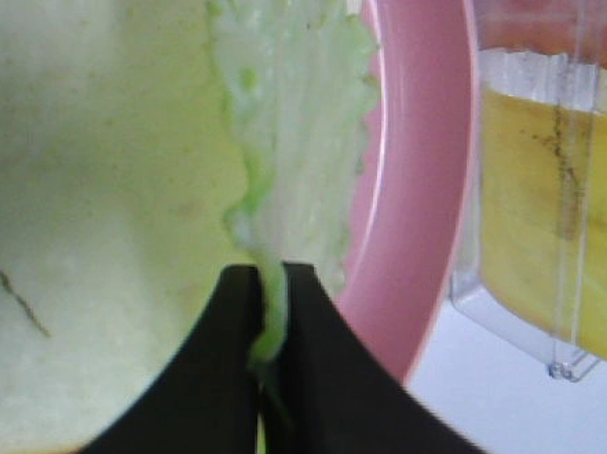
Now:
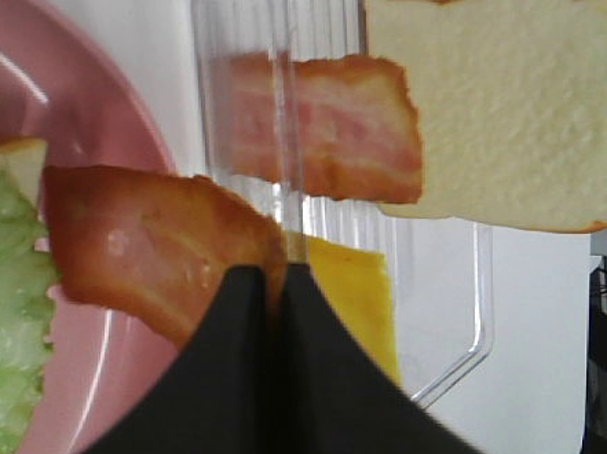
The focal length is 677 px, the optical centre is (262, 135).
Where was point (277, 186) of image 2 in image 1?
[560, 58]
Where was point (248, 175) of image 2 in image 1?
[512, 48]
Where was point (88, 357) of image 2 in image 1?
[350, 226]
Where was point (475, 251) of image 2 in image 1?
out of view
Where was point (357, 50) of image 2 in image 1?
out of view
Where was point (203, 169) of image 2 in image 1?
hidden
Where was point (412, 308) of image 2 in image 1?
hidden
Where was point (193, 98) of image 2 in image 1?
out of view
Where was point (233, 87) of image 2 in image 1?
out of view
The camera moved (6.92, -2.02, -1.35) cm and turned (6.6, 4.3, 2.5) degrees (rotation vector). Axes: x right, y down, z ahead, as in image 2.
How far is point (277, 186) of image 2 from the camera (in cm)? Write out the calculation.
In image 1: (560, 58)
Lens distortion: small
Without the rotation = (560, 58) rotated by (-6.6, -4.3, -2.5) degrees = (497, 126)
Disparity in x = 497 - 277 = 220 px
Pixels from centre = 497 - 262 = 235 px
Depth = (focal length × move right - pixels from centre × move ahead) / disparity = (677 × 6.92 - 235 × (-1.35)) / 220 = (4684.84 - (-317.25)) / 220 = 5002.09 / 220 = 22.7 cm
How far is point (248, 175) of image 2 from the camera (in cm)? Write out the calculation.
In image 1: (512, 48)
Lens distortion: small
Without the rotation = (512, 48) rotated by (-6.6, -4.3, -2.5) degrees = (452, 118)
Disparity in x = 452 - 248 = 204 px
Pixels from centre = 452 - 262 = 190 px
Depth = (focal length × move right - pixels from centre × move ahead) / disparity = (677 × 6.92 - 190 × (-1.35)) / 204 = (4684.84 - (-256.5)) / 204 = 4941.34 / 204 = 24.2 cm
